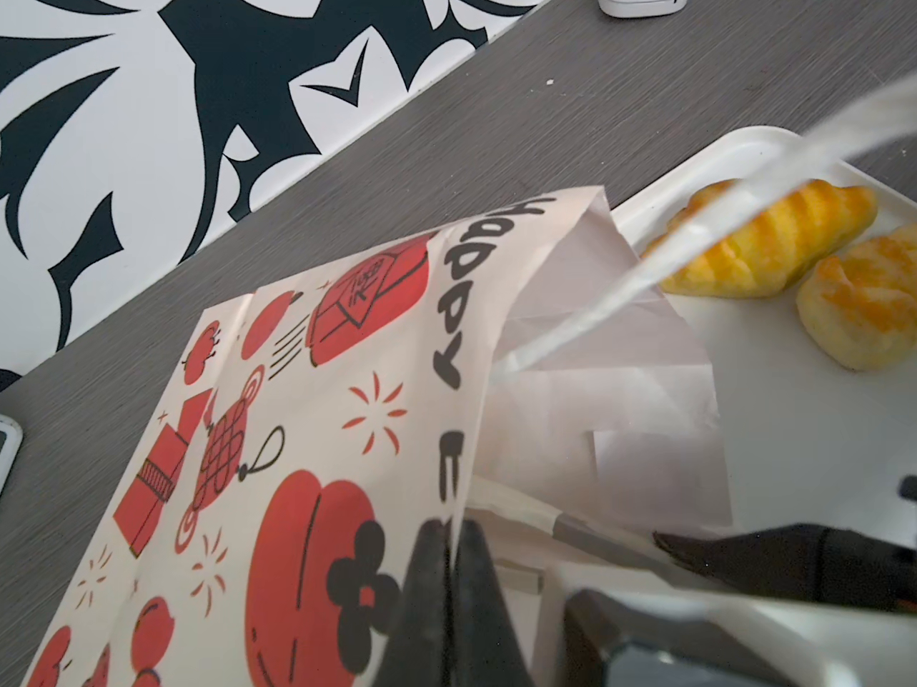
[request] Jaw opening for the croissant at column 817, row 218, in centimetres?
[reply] around 4.3 centimetres
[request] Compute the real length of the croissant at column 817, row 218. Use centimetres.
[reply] around 11.7 centimetres
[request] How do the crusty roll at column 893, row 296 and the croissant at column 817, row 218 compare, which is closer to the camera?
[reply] the crusty roll
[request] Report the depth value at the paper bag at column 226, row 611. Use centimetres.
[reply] around 12.6 centimetres
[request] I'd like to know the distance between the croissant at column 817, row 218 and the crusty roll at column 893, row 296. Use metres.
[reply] around 0.060 metres
